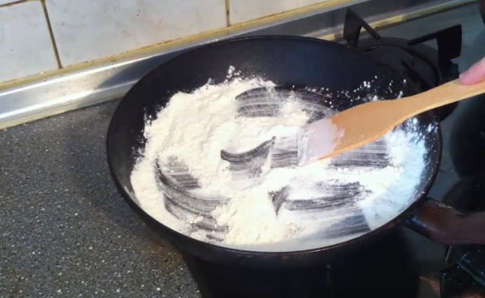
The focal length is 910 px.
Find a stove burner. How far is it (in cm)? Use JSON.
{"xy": [412, 54], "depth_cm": 89.3}
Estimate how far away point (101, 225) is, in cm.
79.2
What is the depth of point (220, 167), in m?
0.788
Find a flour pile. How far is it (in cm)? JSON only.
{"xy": [260, 176], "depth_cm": 78.1}
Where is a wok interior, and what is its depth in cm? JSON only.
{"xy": [262, 65], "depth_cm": 86.0}
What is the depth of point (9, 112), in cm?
88.5
